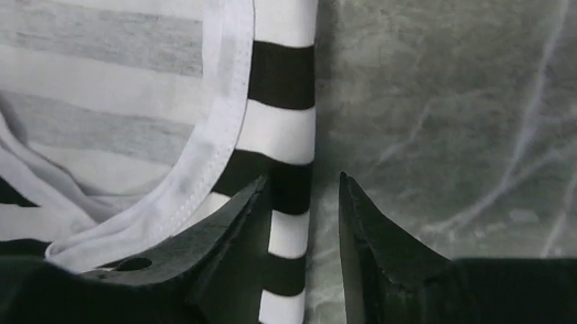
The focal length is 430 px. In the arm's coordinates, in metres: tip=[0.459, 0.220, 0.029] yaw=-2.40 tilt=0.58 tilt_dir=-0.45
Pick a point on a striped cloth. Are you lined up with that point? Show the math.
Striped cloth: at (137, 24)
Where the gripper would land: (303, 185)
Offset right in the image ~ -0.060 m
Offset up in the image ~ 0.053 m
Image right, in the arm's axes = (cos(yaw), sin(yaw)) = (cos(-2.40), sin(-2.40)) = (-0.737, -0.675)
Image up, in the arm's axes = (-sin(yaw), cos(yaw)) = (0.675, -0.737)
Move = offset right * image right + offset up * image up = -0.060 * (-0.737, -0.675) + 0.053 * (0.675, -0.737) = (0.080, 0.001) m
Goal = tip + move = (0.459, 0.220) + (0.080, 0.001) = (0.539, 0.221) m
Distance to move = sqrt(0.080**2 + 0.001**2) = 0.080 m
Lined up (within 0.02 m)? 0.080 >= 0.02, so no
